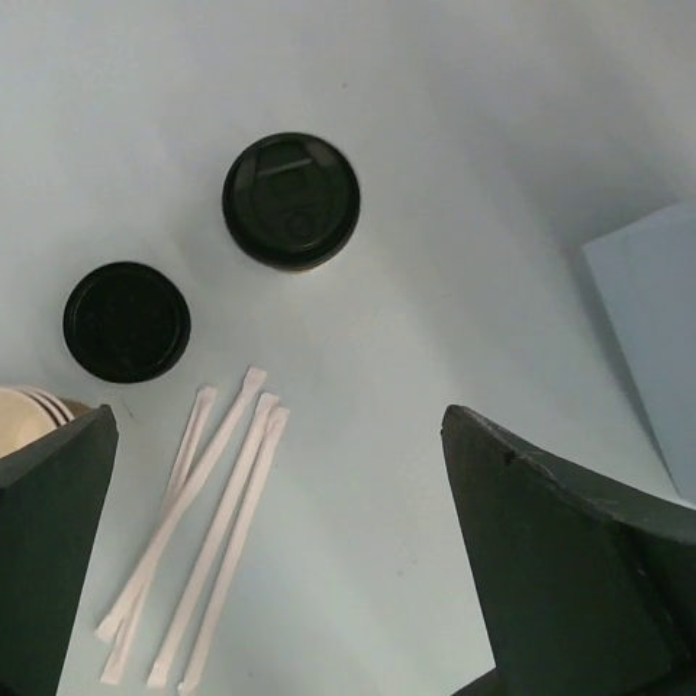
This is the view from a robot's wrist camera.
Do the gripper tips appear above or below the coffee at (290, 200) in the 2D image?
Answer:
below
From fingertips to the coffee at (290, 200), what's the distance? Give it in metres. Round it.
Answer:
0.22
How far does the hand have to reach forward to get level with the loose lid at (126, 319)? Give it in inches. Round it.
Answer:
8
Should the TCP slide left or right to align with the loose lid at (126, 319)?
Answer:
left
